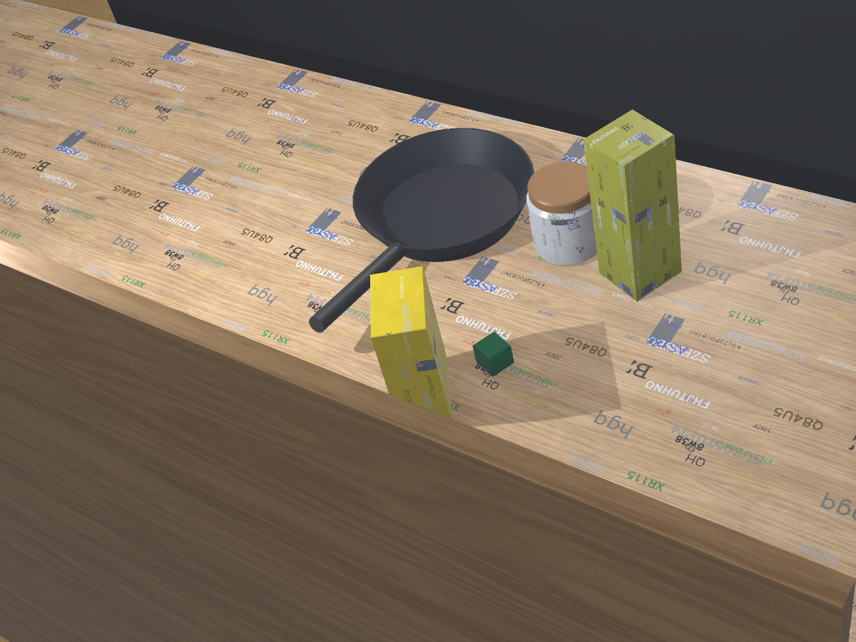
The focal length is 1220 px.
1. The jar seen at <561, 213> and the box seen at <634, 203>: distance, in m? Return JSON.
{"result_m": 0.13}
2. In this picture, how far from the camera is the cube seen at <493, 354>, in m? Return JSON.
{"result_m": 1.39}
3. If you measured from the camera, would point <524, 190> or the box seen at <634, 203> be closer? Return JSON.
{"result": "box seen at <634, 203>"}
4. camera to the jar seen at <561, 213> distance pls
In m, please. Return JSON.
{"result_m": 1.45}
